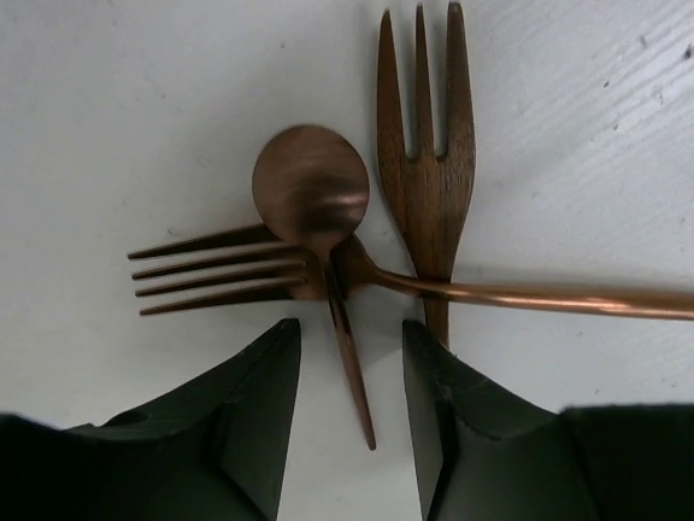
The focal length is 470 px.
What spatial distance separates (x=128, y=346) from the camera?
0.160 m

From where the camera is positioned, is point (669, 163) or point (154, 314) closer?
point (669, 163)

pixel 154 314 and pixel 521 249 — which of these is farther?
pixel 154 314

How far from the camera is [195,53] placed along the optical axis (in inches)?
4.33

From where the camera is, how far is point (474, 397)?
3.22 inches

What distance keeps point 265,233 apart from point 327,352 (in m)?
0.047

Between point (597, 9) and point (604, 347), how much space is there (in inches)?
3.89

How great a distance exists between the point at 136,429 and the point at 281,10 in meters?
0.088

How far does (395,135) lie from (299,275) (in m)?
0.049

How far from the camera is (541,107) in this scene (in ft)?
0.362

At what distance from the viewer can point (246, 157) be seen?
12.2 centimetres

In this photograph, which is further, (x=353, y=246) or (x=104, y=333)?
(x=104, y=333)

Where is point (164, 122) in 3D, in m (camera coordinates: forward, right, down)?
(0.119, -0.045, -0.034)

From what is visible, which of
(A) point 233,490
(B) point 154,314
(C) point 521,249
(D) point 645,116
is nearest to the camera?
(A) point 233,490

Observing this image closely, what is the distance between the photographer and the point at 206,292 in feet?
0.476

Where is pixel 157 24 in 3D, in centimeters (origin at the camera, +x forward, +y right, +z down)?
(10.8, -4.2, -5.2)

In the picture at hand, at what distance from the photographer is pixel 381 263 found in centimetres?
13.5

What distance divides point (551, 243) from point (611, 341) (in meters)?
0.045

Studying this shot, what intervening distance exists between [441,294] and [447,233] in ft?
0.063

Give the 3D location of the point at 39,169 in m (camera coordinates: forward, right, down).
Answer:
(0.128, -0.081, -0.024)

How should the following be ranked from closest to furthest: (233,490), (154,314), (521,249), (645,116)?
(233,490) < (645,116) < (521,249) < (154,314)

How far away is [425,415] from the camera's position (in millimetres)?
89

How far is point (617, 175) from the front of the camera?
0.117 m
